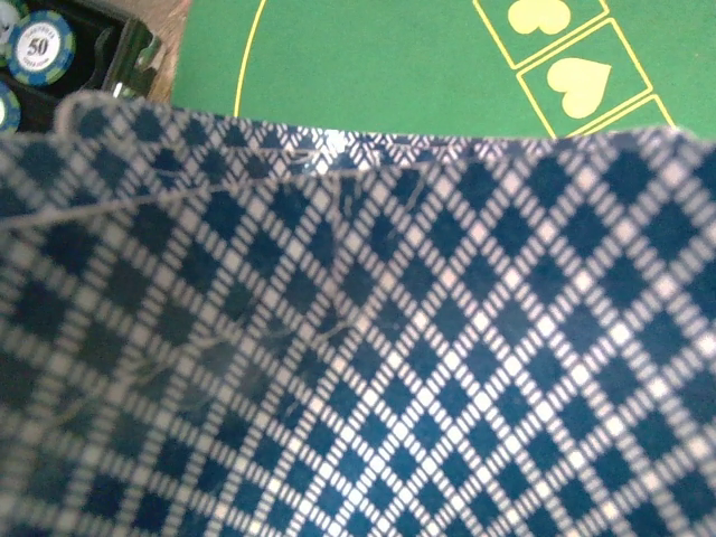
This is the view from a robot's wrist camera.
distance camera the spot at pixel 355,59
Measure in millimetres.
About 233 millimetres.
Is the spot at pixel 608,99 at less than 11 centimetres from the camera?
No.
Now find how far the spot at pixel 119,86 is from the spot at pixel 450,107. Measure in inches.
About 6.7 inches.
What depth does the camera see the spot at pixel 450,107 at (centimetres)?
About 23.2 centimetres.
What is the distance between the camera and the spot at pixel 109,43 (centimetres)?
About 20.9 centimetres.
